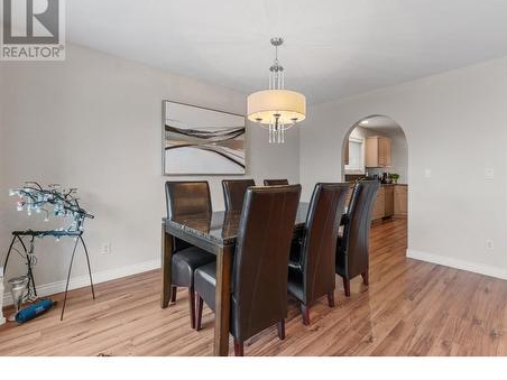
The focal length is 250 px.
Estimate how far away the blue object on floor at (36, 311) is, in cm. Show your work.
Endpoints: (14, 319), (53, 300)
True size: about 32.5 cm
Apparent size = sqrt((53 - 14)^2 + (319 - 300)^2) = 43 px
Depth = focal length * true size / apparent size = 250 * 32.5 / 43 = 189.0 cm
